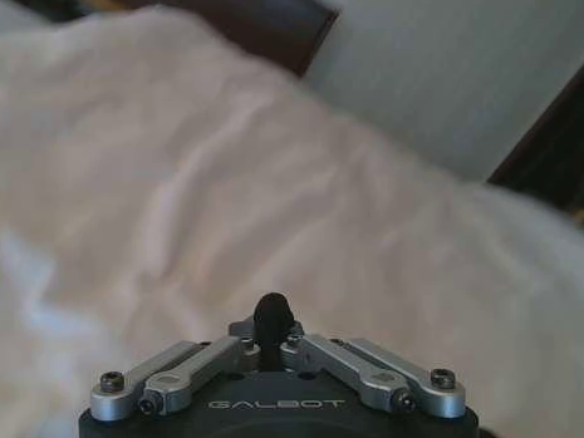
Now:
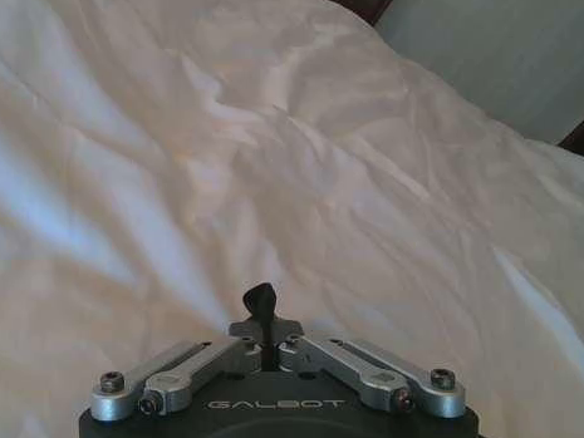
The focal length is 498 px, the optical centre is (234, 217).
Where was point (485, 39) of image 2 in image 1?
[415, 75]
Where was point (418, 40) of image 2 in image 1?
[352, 80]
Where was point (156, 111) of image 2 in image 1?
out of view
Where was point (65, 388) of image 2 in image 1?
out of view
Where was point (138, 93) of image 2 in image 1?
out of view
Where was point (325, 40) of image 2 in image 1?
[237, 122]
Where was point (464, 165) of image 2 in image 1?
[402, 266]
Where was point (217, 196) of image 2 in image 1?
out of view
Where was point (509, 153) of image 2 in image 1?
[451, 221]
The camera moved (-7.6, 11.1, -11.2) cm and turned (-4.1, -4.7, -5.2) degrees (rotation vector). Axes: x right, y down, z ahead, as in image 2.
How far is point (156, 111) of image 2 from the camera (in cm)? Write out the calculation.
Same point in image 1: out of view, so can't triangulate
Depth ≈ 34.0 cm
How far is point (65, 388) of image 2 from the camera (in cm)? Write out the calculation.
Same point in image 1: out of view, so can't triangulate
Depth ≈ 16.7 cm
